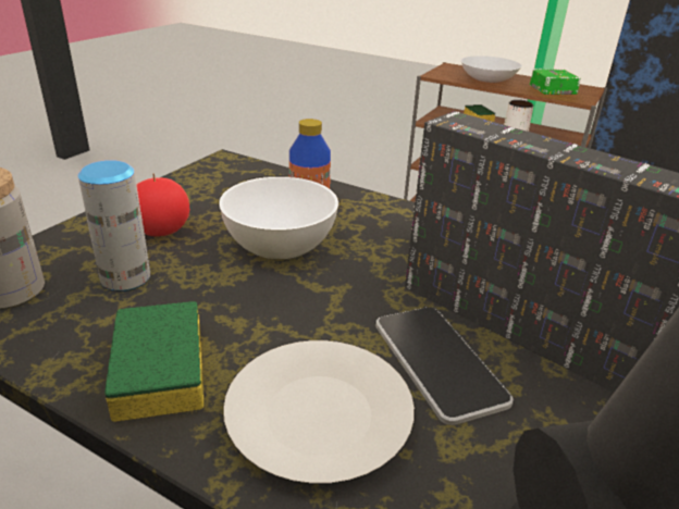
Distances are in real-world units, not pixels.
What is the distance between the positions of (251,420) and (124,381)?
0.108 metres

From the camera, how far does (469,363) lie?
0.538 metres

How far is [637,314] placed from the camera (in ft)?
1.581

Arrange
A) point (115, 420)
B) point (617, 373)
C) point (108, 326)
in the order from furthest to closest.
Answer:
1. point (108, 326)
2. point (617, 373)
3. point (115, 420)

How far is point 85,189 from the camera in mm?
564

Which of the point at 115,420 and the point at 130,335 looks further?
the point at 130,335

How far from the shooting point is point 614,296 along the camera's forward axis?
48.9 cm

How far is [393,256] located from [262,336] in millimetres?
216

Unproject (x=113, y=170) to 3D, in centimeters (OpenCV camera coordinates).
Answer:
(-22.5, -8.4, 57.5)

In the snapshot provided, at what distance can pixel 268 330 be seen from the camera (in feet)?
1.907

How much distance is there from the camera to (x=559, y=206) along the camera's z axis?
0.492 metres

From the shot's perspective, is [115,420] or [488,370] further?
[488,370]

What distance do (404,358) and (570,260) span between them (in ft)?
0.568

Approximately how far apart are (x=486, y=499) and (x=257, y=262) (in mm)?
377

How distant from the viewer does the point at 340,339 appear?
1.879ft

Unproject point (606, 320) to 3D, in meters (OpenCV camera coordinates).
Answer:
(0.233, 0.058, 0.502)

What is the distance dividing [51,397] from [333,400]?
0.241 metres

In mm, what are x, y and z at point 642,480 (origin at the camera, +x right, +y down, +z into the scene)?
(139, 104, 264)

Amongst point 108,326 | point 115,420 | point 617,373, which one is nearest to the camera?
point 115,420

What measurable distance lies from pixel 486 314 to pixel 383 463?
22.1cm

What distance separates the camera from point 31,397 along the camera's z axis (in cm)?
49.4

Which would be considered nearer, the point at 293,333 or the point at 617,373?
the point at 617,373

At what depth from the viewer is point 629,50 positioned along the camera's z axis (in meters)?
2.062
